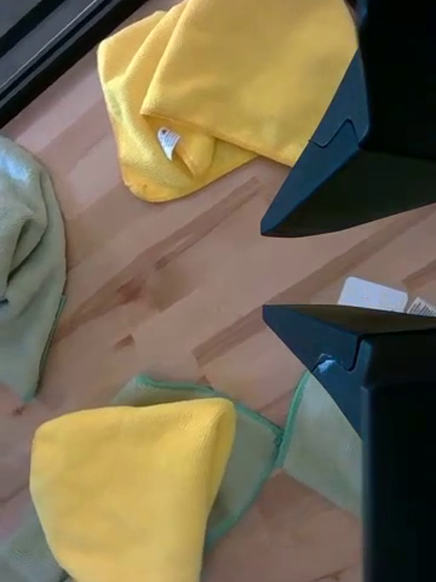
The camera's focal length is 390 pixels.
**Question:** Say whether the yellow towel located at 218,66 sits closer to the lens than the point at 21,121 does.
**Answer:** yes

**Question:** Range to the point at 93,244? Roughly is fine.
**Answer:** 39 cm

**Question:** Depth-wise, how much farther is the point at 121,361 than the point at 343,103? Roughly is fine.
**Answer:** 32 cm

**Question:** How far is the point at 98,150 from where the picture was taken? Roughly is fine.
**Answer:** 40 cm

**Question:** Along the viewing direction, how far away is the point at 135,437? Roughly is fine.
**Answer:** 31 cm

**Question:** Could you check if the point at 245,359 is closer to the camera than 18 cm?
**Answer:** no

